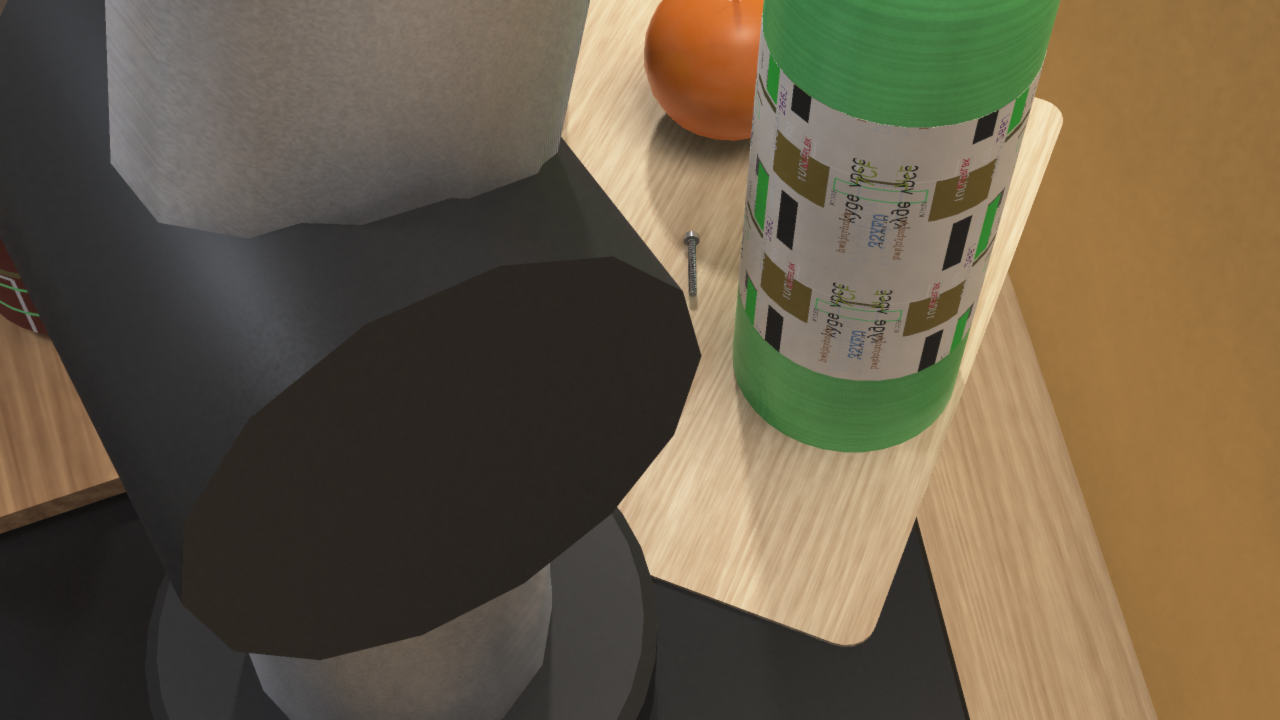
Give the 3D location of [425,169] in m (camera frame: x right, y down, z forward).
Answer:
(-0.036, -0.032, 0.281)

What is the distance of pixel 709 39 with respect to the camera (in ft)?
1.926

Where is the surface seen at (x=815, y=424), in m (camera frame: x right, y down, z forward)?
(0.056, 0.021, 0.540)

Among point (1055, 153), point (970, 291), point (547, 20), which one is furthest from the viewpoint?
point (1055, 153)

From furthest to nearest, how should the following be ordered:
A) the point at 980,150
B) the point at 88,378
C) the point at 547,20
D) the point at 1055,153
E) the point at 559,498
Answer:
1. the point at 1055,153
2. the point at 980,150
3. the point at 559,498
4. the point at 88,378
5. the point at 547,20

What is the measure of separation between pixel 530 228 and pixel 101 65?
3.61 inches

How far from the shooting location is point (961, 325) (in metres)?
0.516

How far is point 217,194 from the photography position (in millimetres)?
284

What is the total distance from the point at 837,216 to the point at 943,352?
7.9cm

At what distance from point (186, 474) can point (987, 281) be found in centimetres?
37.0

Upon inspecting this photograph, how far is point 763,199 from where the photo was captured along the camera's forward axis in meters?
0.483

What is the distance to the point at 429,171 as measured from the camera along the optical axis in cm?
28.1

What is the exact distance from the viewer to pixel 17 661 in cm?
50.3

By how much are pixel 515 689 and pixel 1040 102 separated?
12.87 inches

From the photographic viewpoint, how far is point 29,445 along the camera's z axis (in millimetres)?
537

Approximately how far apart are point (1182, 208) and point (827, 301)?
0.739 metres

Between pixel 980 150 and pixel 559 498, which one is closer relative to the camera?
pixel 559 498

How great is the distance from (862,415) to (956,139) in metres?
0.124

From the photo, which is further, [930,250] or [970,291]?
[970,291]

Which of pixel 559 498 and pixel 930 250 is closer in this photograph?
pixel 559 498

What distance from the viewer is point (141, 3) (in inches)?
10.53

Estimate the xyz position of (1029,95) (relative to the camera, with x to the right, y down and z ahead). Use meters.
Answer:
(0.102, -0.069, 0.442)

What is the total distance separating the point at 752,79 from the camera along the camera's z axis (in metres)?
0.589
